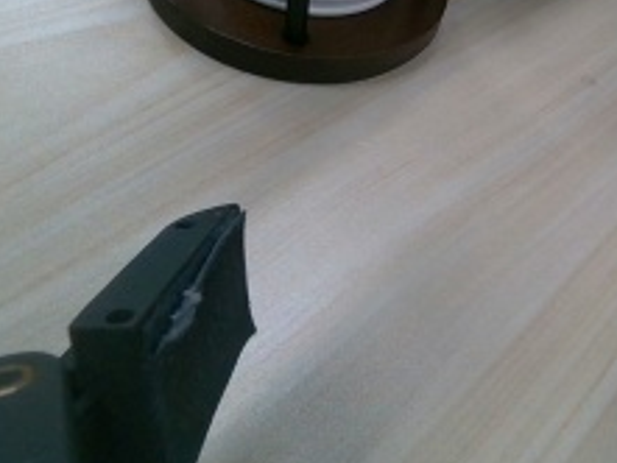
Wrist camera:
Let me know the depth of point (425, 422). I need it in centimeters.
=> ~13.9 centimeters
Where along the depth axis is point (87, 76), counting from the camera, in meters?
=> ~0.182 meters
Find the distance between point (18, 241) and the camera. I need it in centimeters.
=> ~15.1 centimeters
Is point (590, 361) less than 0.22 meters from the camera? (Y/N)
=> Y
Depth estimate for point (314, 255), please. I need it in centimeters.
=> ~15.9 centimeters
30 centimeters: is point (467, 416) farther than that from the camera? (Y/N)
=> N
